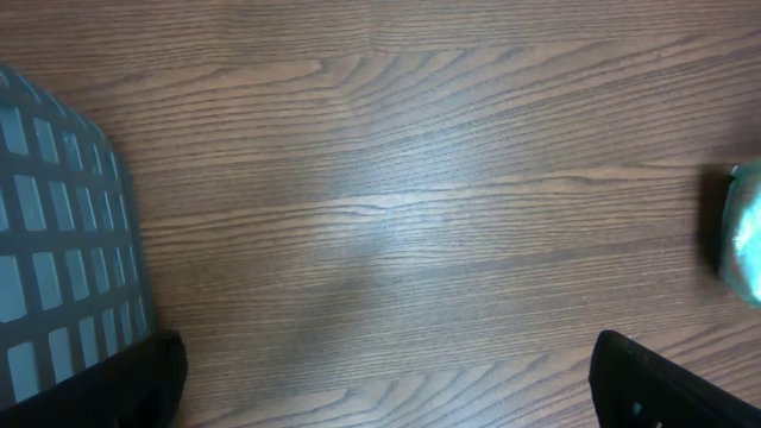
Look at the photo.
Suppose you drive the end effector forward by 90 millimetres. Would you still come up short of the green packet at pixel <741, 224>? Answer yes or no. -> yes
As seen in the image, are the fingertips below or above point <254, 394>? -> above
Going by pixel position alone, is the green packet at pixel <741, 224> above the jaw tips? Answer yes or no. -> yes
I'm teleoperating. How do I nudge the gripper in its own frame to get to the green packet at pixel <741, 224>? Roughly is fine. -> 318 millimetres to the right, 83 millimetres down, 230 millimetres forward
